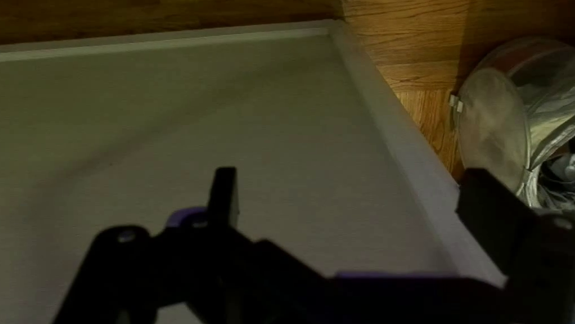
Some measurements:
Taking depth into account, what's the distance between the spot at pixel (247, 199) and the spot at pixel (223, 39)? ~2.7 feet
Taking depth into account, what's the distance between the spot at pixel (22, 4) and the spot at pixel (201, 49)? ~2.1 feet
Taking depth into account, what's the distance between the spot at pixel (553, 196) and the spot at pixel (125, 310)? ~4.7 feet
